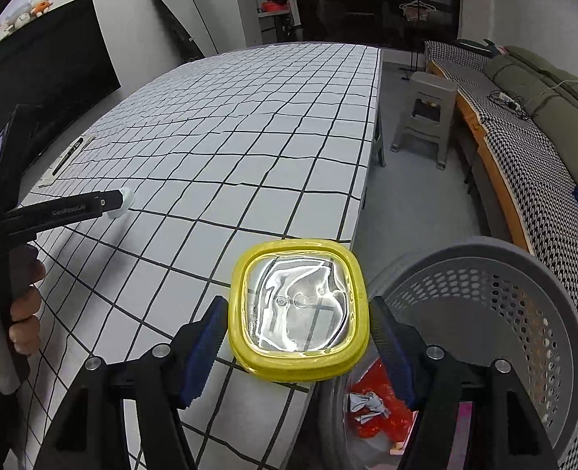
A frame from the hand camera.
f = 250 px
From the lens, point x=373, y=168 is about 1350 mm away.
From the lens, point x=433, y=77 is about 1104 mm away.
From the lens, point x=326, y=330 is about 100 mm away.
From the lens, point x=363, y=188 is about 200 mm away.
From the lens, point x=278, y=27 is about 2254 mm away.
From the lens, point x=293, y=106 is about 320 mm away.
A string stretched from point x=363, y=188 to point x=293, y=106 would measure 193 mm.
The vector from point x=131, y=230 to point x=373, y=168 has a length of 1360 mm.
